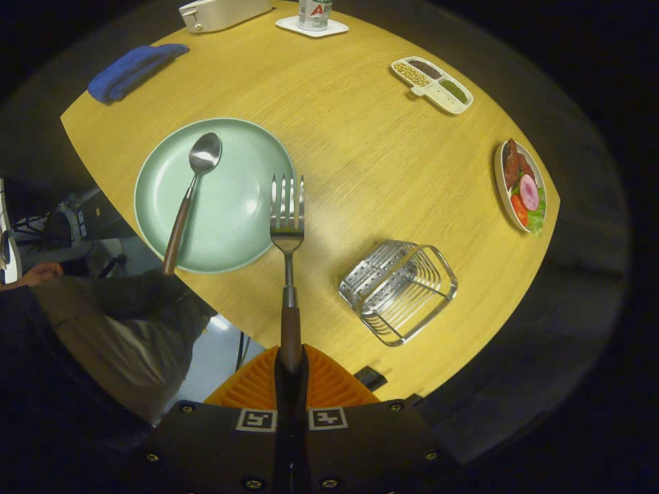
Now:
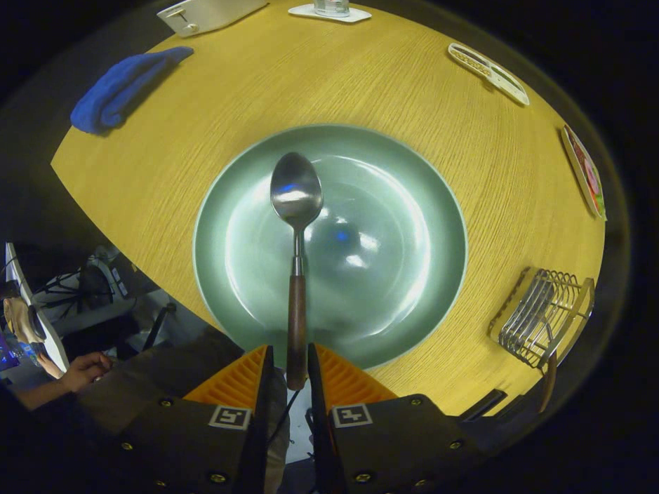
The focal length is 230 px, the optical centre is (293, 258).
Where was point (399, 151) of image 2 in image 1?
[271, 139]
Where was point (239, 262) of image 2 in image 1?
[162, 194]
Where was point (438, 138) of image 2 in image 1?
[317, 133]
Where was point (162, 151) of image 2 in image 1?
[143, 123]
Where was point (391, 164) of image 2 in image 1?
[265, 146]
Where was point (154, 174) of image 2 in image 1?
[134, 137]
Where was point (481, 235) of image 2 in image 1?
[332, 203]
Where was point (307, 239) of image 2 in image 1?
[202, 186]
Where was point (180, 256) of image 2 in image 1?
[132, 190]
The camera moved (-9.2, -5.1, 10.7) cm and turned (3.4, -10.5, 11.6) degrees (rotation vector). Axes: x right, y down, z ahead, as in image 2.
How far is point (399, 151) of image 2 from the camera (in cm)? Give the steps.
In image 1: (271, 139)
Lens distortion: too large to triangulate
Depth by eye ≈ 14.2 cm
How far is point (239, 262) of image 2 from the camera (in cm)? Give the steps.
In image 1: (162, 194)
Lens distortion: too large to triangulate
Depth by eye ≈ 17.9 cm
